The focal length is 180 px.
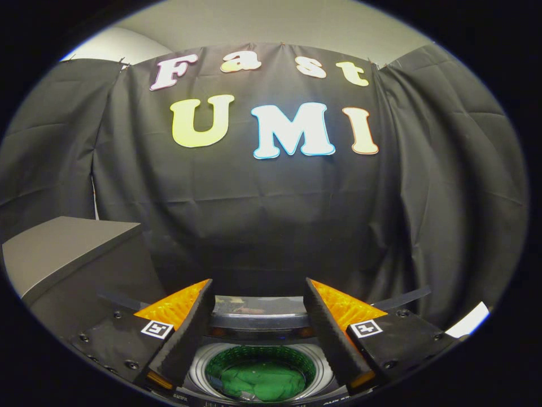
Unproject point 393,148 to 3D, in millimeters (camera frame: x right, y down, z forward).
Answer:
(623, -328, 755)

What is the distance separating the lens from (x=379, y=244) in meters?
0.842

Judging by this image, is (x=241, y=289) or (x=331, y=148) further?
(x=241, y=289)

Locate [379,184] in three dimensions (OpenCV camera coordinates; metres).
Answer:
(0.541, -0.114, 0.811)

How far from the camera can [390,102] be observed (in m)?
0.727

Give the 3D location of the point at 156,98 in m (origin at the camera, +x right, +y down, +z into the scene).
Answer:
(-0.626, -0.687, 0.716)

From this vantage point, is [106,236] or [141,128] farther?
[141,128]

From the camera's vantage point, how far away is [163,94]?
0.725 meters

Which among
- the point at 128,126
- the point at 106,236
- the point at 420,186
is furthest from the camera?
the point at 128,126

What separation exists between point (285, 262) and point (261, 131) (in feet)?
2.343

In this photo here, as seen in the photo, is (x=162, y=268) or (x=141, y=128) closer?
(x=141, y=128)

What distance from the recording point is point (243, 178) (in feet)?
2.672

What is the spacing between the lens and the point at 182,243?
84.5cm

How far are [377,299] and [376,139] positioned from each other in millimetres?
994

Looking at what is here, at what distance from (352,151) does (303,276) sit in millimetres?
752

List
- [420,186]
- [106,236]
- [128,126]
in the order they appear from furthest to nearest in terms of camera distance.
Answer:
[128,126], [420,186], [106,236]

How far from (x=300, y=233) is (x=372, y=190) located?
0.437 m

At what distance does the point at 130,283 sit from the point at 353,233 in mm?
910

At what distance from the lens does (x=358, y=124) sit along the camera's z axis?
773 mm

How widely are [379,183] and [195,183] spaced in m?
0.892

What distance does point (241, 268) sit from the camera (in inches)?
33.99

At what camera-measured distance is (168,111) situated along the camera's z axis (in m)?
0.752

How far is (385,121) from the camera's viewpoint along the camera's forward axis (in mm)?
770
